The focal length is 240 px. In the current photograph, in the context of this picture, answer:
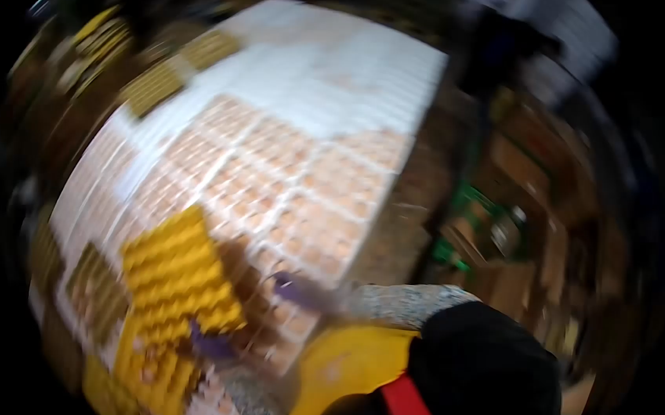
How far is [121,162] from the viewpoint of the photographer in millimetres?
686

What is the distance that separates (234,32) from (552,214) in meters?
2.30

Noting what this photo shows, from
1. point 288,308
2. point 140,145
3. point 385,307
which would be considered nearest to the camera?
point 385,307

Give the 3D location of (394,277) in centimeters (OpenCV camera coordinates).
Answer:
(39.1, 44.7, 145.9)

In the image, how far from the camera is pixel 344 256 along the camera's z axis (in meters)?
0.65

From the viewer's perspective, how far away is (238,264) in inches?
24.31

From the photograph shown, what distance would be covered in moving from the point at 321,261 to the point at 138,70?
1.71 meters

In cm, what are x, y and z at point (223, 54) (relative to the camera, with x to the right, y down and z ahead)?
(-50.9, -70.2, 86.8)

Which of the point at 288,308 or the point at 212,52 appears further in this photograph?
the point at 212,52

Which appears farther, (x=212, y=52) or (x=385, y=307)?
(x=212, y=52)

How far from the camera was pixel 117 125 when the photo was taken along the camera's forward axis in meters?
0.71

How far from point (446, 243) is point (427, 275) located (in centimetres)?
24.0

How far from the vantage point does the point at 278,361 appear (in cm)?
54.4

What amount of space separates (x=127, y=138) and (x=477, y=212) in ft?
6.22

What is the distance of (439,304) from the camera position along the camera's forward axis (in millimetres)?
326

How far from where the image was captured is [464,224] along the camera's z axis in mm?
1310

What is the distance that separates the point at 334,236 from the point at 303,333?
0.28 metres

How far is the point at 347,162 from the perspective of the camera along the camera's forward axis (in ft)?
2.45

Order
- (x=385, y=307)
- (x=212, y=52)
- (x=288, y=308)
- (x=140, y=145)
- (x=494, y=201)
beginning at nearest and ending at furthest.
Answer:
(x=385, y=307) → (x=288, y=308) → (x=140, y=145) → (x=212, y=52) → (x=494, y=201)

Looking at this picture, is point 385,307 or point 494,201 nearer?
point 385,307

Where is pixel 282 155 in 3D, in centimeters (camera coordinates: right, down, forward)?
(-15.9, -16.2, 73.8)

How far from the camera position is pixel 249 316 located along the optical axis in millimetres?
579

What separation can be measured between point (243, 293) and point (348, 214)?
369mm
